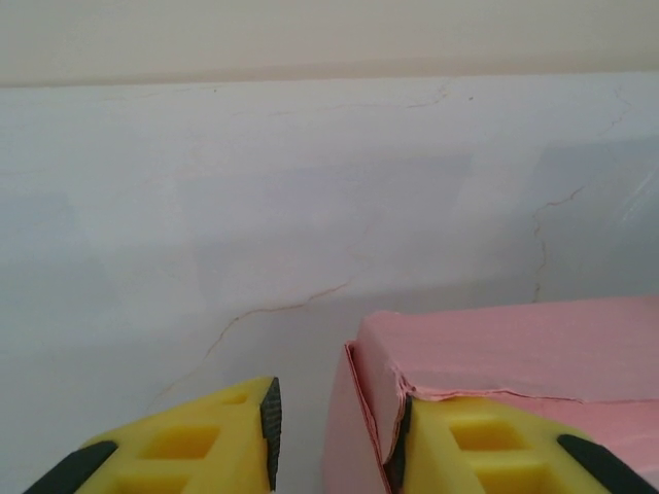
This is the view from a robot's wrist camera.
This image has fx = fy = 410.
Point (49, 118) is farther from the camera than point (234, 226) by 0.073 m.
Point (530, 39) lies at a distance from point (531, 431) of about 0.541 m.
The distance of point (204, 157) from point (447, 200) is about 0.196 m.
